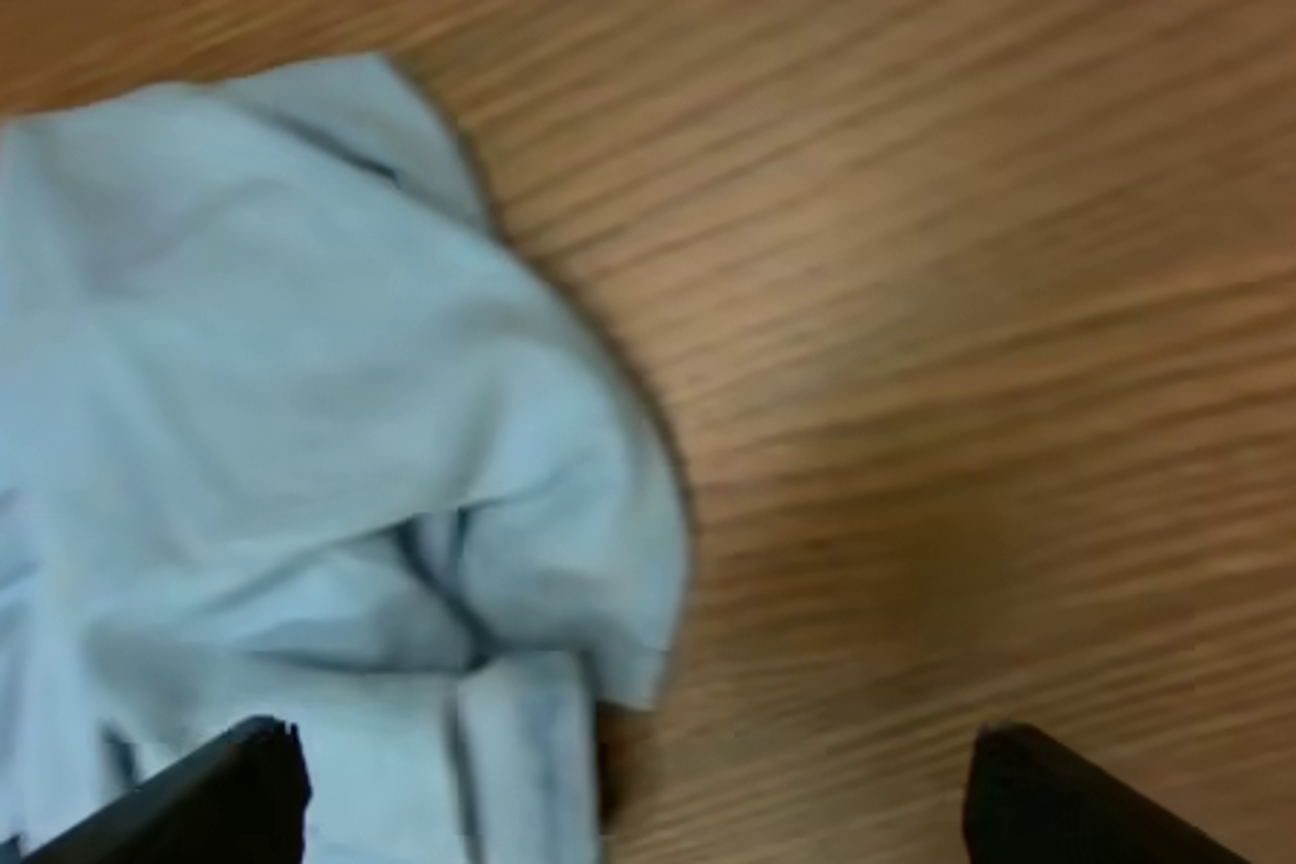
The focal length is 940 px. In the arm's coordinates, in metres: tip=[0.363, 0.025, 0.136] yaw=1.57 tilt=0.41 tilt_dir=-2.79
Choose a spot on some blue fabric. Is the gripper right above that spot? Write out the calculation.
Blue fabric: pixel (254, 476)
Going straight down, the gripper lands at: (722, 539)
Gap right in the picture ≈ -0.099 m
Gap up in the picture ≈ 0.019 m
Picture right, in the arm's axes = (cos(yaw), sin(yaw)) = (cos(1.57), sin(1.57)) = (0.001, 1.000)
Picture up, in the arm's axes = (-sin(yaw), cos(yaw)) = (-1.000, 0.001)
Move = gap right × picture right + gap up × picture up = -0.099 × (0.001, 1.000) + 0.019 × (-1.000, 0.001) = (-0.019, -0.099) m
Goal = tip + move = (0.363, 0.025) + (-0.019, -0.099) = (0.344, -0.074) m
Length of the move = √((-0.019)² + (-0.099)²) = 0.101 m
Lined up (within 0.02 m)? 0.101 ≥ 0.02, so no
